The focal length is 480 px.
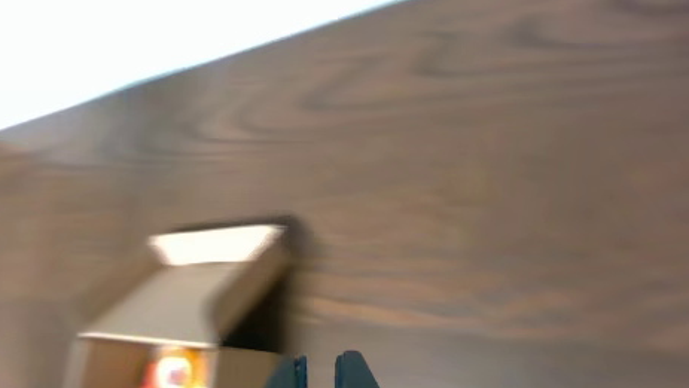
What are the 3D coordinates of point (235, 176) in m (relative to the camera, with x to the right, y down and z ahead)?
(-0.135, -0.022, 0.589)

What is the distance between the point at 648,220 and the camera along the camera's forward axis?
0.363m

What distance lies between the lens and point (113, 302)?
635mm

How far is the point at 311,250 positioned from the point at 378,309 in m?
0.099

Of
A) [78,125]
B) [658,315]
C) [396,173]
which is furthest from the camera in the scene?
[78,125]

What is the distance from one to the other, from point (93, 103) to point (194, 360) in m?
0.562

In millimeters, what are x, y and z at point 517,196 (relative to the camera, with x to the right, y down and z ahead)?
(143, 3, 414)

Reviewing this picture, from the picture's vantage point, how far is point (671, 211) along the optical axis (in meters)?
0.357

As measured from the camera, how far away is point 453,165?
0.451m

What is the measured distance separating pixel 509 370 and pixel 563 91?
0.235 m

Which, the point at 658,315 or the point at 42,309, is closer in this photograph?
the point at 658,315

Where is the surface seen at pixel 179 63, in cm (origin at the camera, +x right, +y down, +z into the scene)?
(-23.8, -18.7, 68.3)

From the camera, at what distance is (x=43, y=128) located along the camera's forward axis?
0.893 metres

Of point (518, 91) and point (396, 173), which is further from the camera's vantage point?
point (396, 173)

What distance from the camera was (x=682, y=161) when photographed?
364mm

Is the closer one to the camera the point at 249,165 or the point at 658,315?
the point at 658,315

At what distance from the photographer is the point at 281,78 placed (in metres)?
0.598

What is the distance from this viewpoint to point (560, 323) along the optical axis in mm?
368

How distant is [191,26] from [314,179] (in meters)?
0.261

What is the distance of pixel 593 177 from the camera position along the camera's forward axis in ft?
1.278

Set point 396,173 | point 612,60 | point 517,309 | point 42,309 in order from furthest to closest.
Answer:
point 42,309, point 396,173, point 612,60, point 517,309

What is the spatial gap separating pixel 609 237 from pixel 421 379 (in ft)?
0.603

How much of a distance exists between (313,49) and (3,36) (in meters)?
0.445
